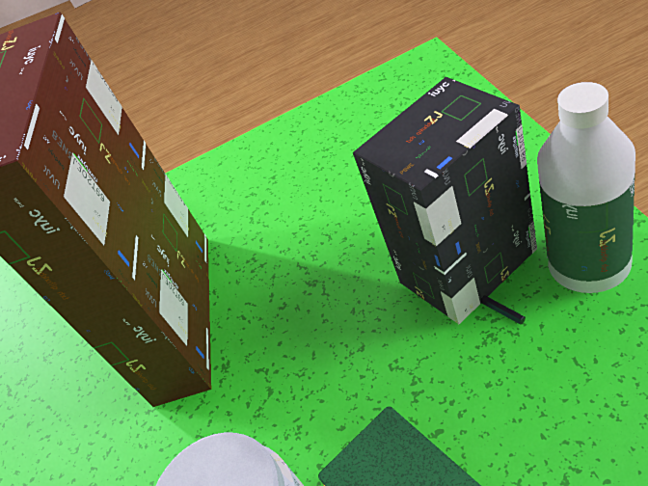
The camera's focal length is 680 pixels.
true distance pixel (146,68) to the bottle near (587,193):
233 centimeters.
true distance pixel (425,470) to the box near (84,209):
28 centimeters.
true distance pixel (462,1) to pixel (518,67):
43 centimeters.
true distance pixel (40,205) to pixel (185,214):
24 centimeters.
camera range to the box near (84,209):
45 centimeters.
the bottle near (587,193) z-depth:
44 centimeters.
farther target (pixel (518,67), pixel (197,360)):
Pixel (518,67).
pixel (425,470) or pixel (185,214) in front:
Pixel (425,470).
